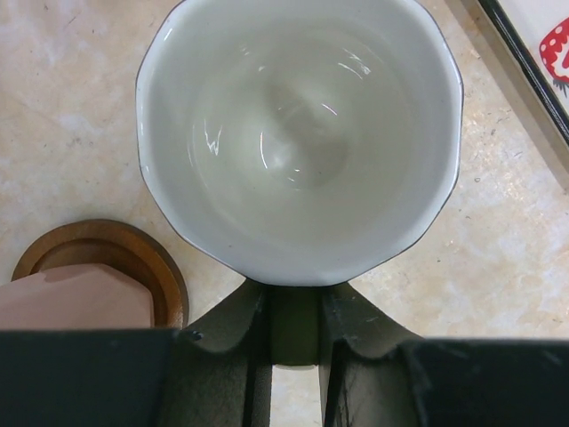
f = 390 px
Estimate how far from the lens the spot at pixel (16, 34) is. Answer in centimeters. Approximately 22.8 cm.
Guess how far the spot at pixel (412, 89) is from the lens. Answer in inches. Approximately 3.9 in.
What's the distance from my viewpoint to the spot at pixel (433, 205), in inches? Approximately 3.6 in.
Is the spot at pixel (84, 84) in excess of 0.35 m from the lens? No.
